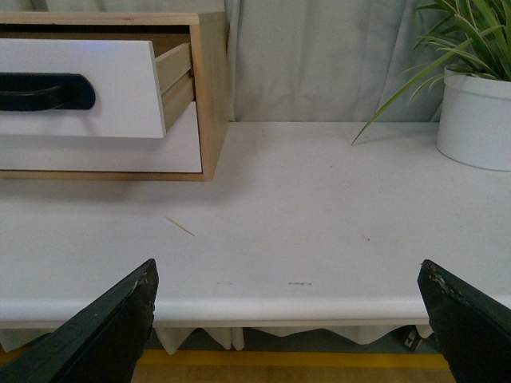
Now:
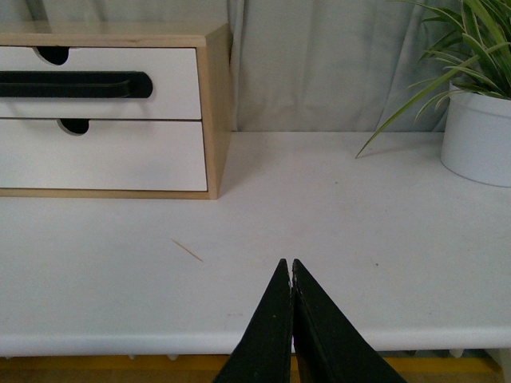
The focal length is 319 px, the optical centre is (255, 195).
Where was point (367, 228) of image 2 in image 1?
[360, 207]
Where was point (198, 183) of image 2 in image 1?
[192, 165]
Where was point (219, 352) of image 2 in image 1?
[207, 317]
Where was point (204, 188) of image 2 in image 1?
[199, 170]
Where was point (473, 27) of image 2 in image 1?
[467, 10]
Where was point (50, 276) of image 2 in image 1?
[44, 249]
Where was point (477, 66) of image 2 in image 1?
[470, 49]
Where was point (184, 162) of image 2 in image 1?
[178, 143]
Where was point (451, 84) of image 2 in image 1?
[446, 69]
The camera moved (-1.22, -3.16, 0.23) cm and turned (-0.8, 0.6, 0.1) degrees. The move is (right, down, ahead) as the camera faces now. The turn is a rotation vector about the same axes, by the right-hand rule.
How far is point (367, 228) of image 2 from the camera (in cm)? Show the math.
In image 1: (360, 207)
Lens distortion: small
Without the rotation = (360, 207) rotated by (0.8, -0.6, -0.1) degrees = (356, 202)
Disparity in y = 202 − 228 = -26 px
Pixels from centre = 202 − 195 = 7 px
Depth = (focal length × move down − pixels from centre × move ahead) ÷ disparity = (319 × (-3.16) − 7 × 0.23) ÷ (-26) = (-1008.04 − 1.61) ÷ (-26) = -1009.65 ÷ (-26) = 38.8 cm
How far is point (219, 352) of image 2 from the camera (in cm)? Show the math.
In image 1: (207, 317)
Lens distortion: small
Without the rotation = (207, 317) rotated by (0.8, -0.6, -0.1) degrees = (204, 312)
Disparity in y = 312 − 352 = -40 px
Pixels from centre = 312 − 195 = 117 px
Depth = (focal length × move down − pixels from centre × move ahead) ÷ disparity = (319 × (-3.16) − 117 × 0.23) ÷ (-40) = (-1008.04 − 26.91) ÷ (-40) = -1034.95 ÷ (-40) = 25.9 cm
